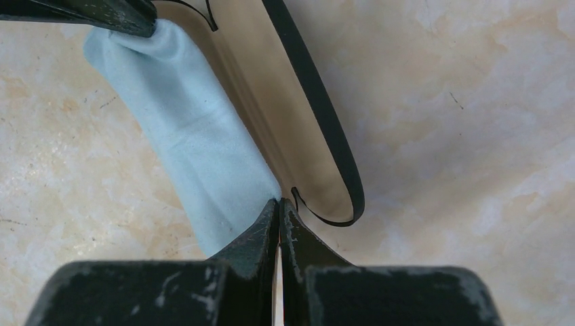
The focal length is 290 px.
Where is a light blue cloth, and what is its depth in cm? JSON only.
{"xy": [154, 68], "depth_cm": 15.0}
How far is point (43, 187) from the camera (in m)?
0.23
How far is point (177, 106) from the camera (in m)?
0.15
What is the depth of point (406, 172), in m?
0.18
